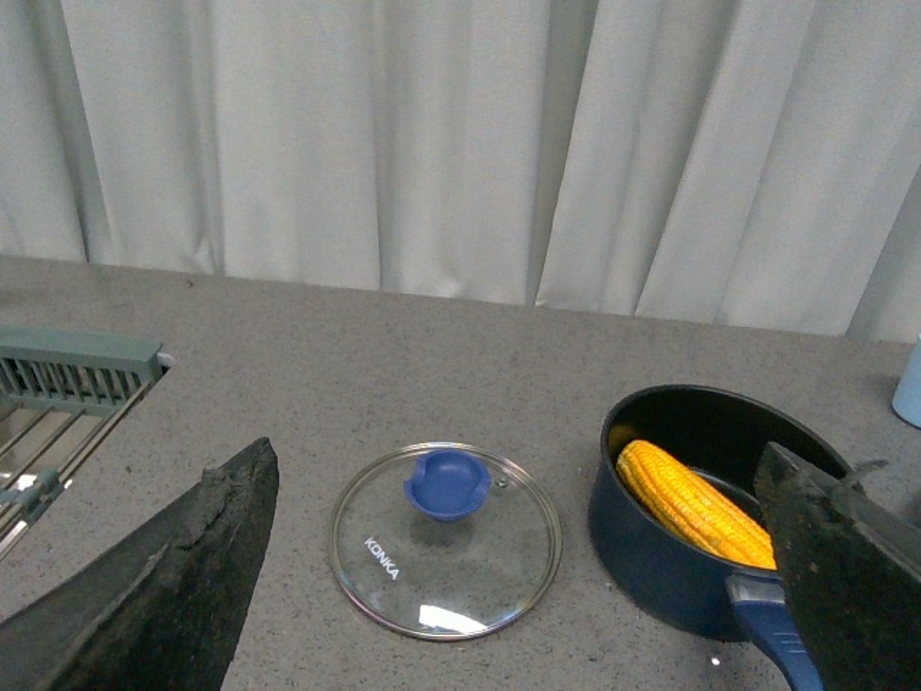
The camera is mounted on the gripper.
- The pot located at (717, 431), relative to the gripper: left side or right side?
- Right.
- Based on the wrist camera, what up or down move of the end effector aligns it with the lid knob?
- Down by 21.6 centimeters.
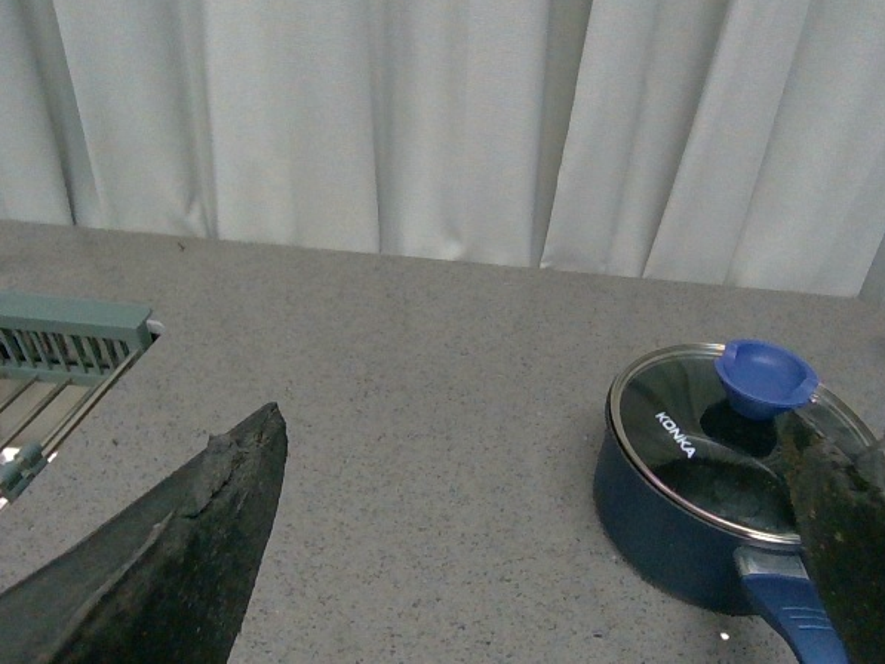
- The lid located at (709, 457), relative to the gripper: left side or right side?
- Right.
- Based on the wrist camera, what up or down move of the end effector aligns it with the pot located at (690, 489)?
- Down by 18.6 centimeters.
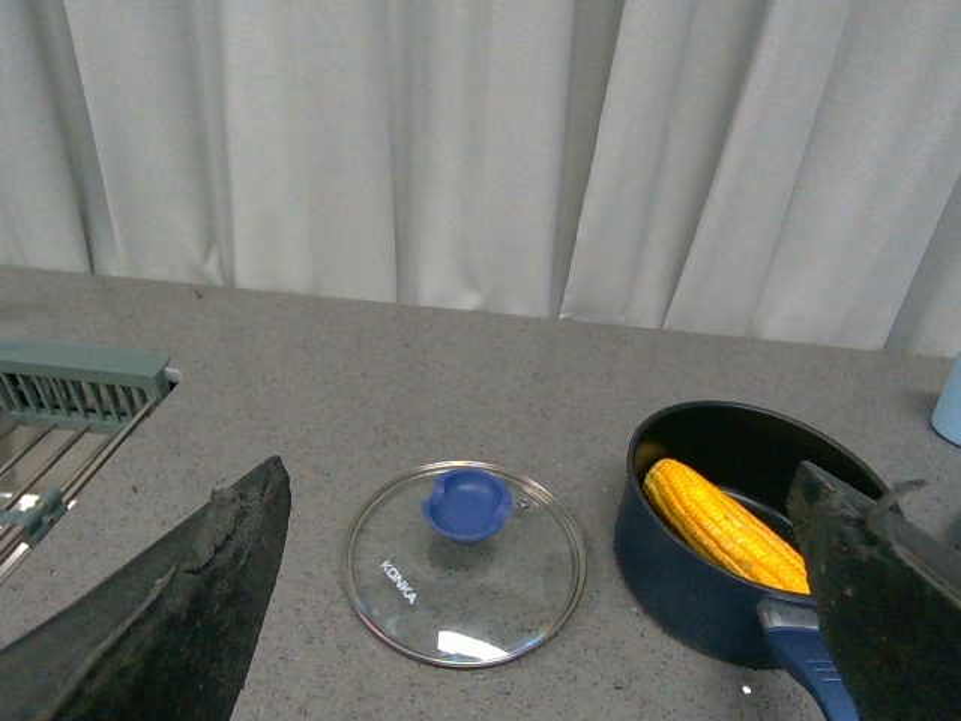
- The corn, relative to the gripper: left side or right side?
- Right.
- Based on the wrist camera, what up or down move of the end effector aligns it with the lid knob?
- Down by 21.6 centimeters.
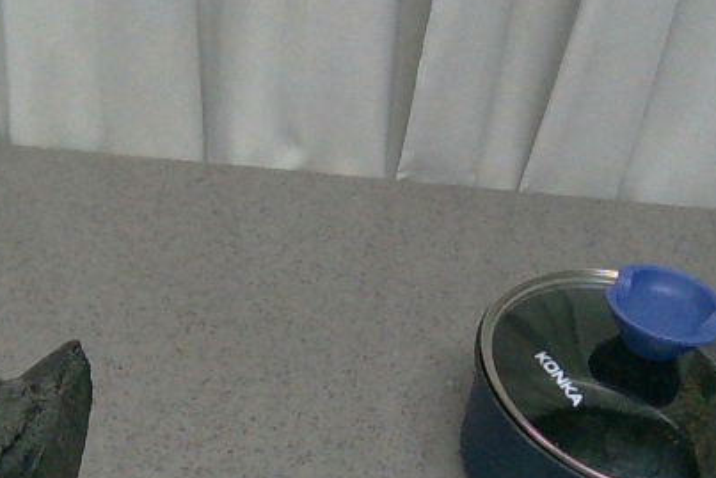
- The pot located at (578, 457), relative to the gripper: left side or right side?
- Right.
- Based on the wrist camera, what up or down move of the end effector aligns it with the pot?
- Down by 18.7 centimeters.
